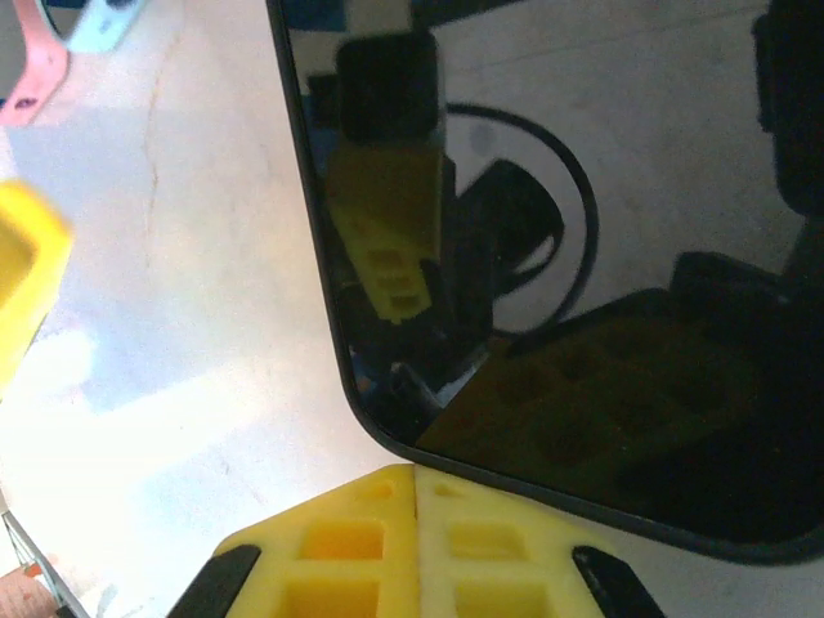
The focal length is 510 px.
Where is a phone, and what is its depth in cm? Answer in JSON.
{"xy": [554, 225], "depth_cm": 6.4}
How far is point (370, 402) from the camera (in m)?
0.095
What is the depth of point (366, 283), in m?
0.087
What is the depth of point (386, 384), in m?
0.091
